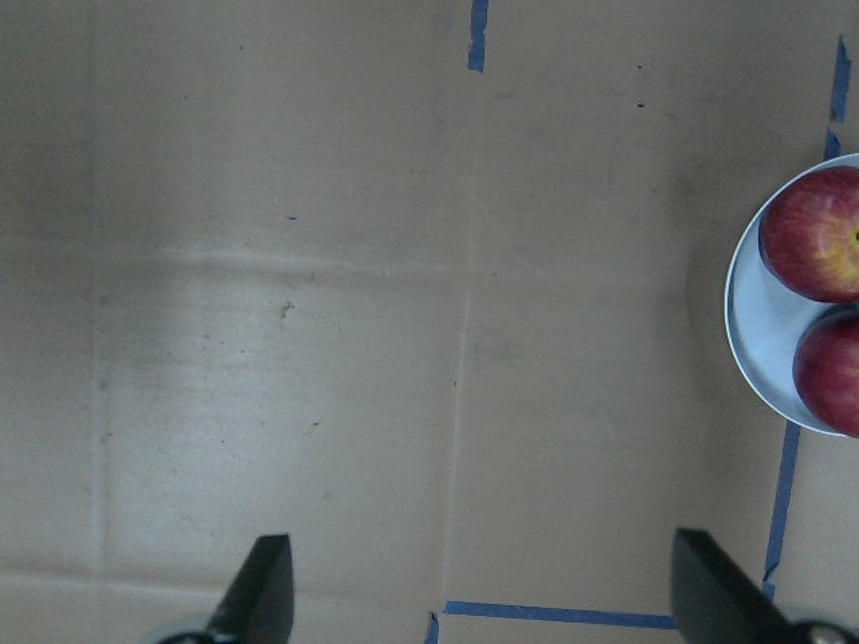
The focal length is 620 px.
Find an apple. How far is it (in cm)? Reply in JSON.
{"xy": [810, 224], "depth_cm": 34.5}
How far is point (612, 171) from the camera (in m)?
0.41
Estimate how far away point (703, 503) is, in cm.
43.8
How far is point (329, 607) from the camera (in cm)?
45.2
